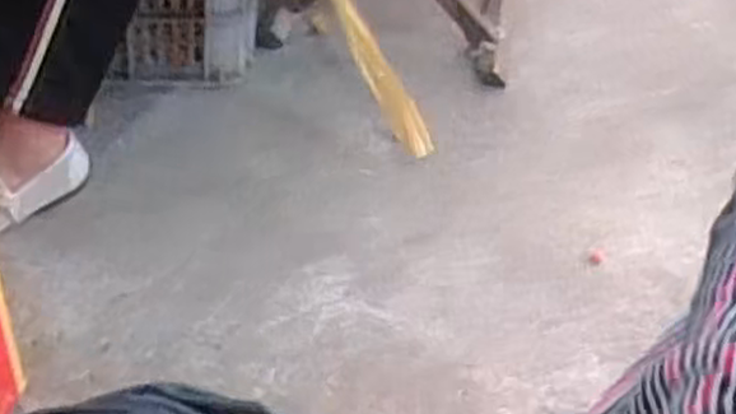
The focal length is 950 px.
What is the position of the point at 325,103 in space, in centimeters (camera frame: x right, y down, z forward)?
(-4.9, -11.5, 106.8)

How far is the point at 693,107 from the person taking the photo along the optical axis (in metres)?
1.12

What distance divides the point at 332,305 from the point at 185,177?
21.4 centimetres

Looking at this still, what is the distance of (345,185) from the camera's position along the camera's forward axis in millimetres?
1012

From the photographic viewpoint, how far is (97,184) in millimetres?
940

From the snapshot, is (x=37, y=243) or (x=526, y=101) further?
(x=526, y=101)

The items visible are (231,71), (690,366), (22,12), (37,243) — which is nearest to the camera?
(690,366)

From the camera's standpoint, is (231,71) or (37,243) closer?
(37,243)

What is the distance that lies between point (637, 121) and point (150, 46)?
0.54 metres

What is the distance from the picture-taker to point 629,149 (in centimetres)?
106.9

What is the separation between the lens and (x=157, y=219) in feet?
3.09

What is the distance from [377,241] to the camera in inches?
37.99

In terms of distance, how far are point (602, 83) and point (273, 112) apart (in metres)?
0.37

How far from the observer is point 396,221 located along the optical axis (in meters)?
0.98

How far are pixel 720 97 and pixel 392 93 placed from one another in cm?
40.8

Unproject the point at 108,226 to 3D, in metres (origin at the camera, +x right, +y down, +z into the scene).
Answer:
(-0.255, 0.019, 0.916)

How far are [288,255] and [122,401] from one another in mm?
531

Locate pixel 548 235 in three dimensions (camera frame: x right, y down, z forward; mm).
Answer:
(179, 28, 988)

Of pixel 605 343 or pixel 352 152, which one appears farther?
pixel 352 152

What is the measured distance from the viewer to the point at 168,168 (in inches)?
38.87

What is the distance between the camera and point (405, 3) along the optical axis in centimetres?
114.2

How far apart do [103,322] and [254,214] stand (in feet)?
0.66

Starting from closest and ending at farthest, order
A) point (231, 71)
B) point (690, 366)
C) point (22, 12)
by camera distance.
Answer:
point (690, 366)
point (22, 12)
point (231, 71)
